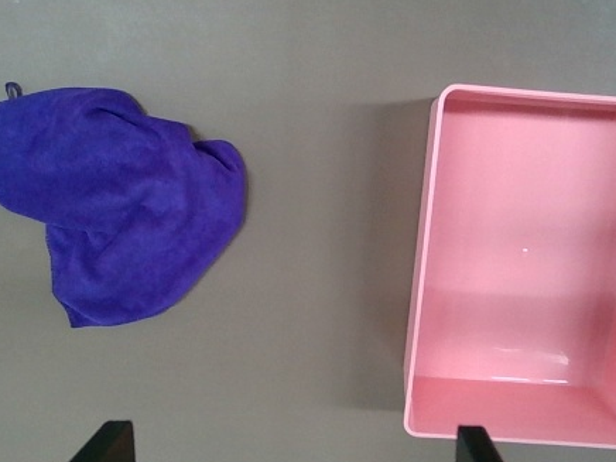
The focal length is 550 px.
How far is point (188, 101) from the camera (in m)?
0.54
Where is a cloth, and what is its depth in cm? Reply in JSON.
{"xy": [115, 204], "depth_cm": 55.2}
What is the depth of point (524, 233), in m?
0.57
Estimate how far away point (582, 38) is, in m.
0.52
